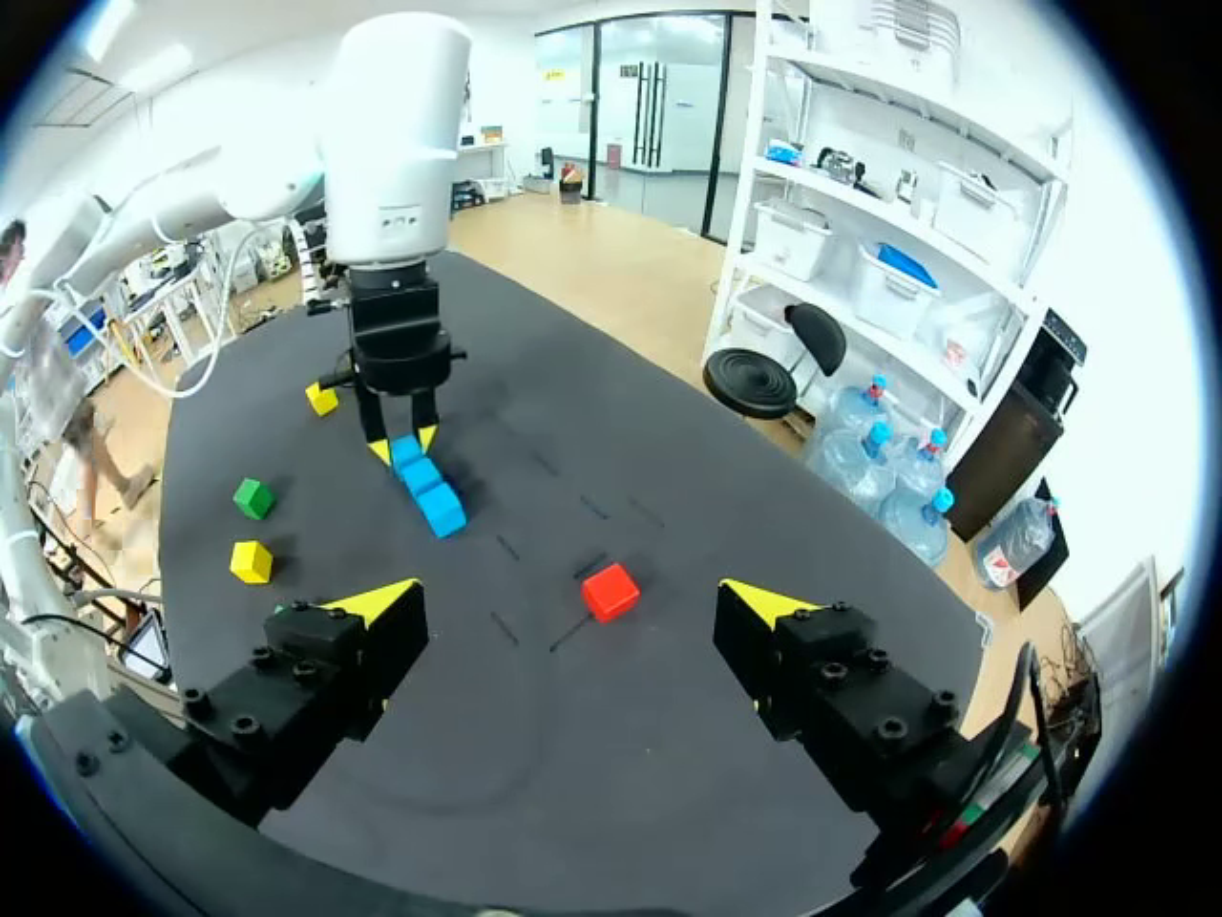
(1) Would pushing the yellow cube seen at (x=252, y=558) away from the red cube seen at (x=608, y=591) send it rightward in this image? Answer in JSON.
Solution: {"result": "no"}
(2) Suppose a robot labels objects in order along a horizontal pass, and the yellow cube seen at (x=252, y=558) gets an earlier label than the blue cube seen at (x=440, y=505). Did it start at the right or left? Answer in JSON.
Solution: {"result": "left"}
(3) Someone faces the lens and wants the green cube seen at (x=252, y=495). Starting from the red cube seen at (x=608, y=591), which way should they reach, their right or left? Answer in JSON.
Solution: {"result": "right"}
(4) To get the green cube seen at (x=252, y=495) more centred, should the arm rotate the camera a bit left? Answer in JSON.
Solution: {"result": "yes"}
